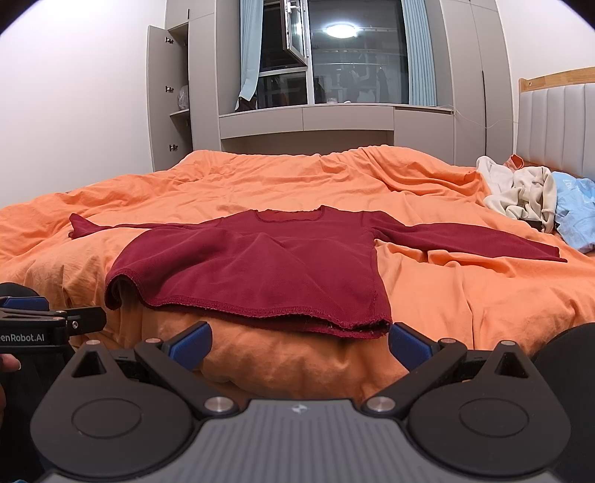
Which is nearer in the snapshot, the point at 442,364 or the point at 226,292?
the point at 442,364

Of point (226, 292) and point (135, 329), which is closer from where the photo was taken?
point (226, 292)

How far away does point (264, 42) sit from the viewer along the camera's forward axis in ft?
6.765

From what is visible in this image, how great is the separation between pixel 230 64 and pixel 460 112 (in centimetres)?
197.2

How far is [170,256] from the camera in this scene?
293 millimetres

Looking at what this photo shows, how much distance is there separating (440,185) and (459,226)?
455 mm

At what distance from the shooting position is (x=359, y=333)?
0.636ft

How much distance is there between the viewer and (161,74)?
1821mm

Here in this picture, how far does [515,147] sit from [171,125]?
2.931 meters

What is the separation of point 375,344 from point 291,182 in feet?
3.223

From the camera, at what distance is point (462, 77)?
1459 millimetres

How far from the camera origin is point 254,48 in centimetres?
200.6

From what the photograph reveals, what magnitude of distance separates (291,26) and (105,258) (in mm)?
2459

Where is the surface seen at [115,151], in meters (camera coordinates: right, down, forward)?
(-1.371, -0.791, 1.591)

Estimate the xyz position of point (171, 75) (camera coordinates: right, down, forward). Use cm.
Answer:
(-119.7, -169.9, 194.2)

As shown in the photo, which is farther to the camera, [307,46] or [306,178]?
[307,46]

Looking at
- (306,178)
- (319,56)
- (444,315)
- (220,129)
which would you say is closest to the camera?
(444,315)

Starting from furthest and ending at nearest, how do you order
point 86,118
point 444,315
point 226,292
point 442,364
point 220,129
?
1. point 220,129
2. point 86,118
3. point 226,292
4. point 444,315
5. point 442,364

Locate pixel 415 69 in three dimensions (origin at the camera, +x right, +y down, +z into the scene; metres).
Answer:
(1.020, -1.671, 1.864)

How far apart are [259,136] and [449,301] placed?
2.215 metres

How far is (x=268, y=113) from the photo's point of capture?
1904 millimetres

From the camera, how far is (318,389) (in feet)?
0.657

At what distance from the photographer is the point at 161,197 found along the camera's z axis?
3.340 ft
